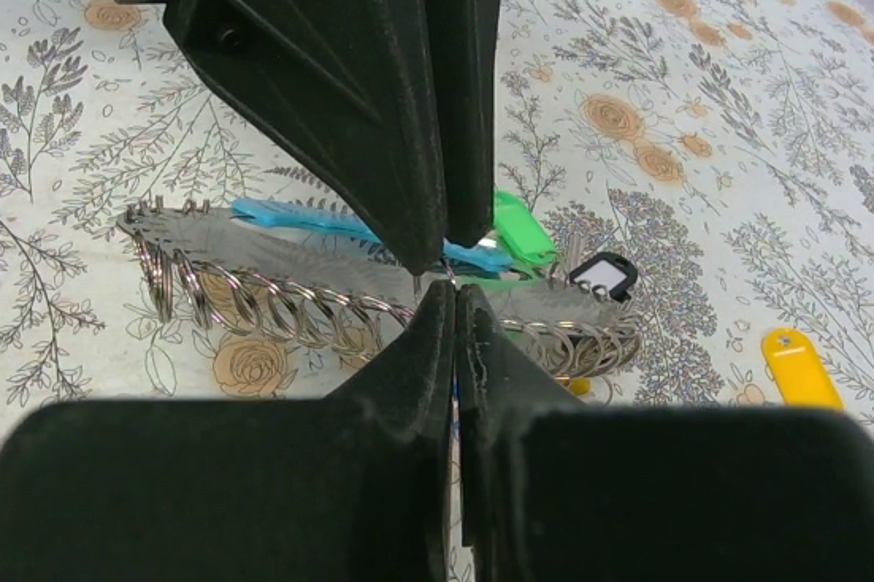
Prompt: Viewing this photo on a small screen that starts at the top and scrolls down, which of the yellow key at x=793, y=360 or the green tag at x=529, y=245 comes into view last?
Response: the yellow key

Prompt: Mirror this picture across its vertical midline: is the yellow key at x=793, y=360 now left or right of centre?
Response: left

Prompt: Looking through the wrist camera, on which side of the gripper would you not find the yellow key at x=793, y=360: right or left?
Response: left

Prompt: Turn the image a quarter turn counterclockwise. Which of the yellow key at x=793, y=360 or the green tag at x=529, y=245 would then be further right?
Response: the yellow key

